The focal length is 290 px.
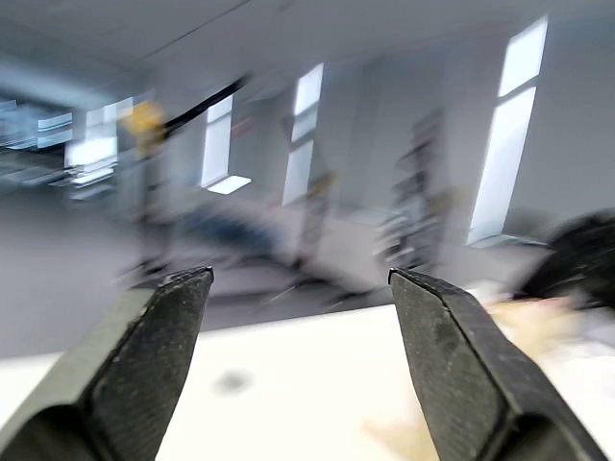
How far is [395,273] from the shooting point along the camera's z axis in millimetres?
97

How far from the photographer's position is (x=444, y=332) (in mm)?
66

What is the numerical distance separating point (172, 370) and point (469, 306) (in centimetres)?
7.4

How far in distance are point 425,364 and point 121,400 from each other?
6.8cm

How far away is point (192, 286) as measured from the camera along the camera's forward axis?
0.085m

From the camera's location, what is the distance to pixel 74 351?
55 mm

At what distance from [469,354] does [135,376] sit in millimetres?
67

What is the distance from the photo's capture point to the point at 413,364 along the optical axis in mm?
82

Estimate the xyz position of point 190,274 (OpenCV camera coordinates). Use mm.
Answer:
(-36, 7, 88)

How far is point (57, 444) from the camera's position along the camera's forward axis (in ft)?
0.149

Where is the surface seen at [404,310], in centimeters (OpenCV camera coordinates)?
(3.0, 1.9, 9.0)

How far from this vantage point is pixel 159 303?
6.7 cm

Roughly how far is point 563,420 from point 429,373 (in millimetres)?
30

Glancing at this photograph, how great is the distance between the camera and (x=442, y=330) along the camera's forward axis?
0.220ft

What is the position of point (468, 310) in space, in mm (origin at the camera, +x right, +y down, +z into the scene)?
(36, 14, 66)

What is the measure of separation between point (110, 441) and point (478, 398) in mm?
68

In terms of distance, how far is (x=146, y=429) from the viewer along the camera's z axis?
0.206 ft
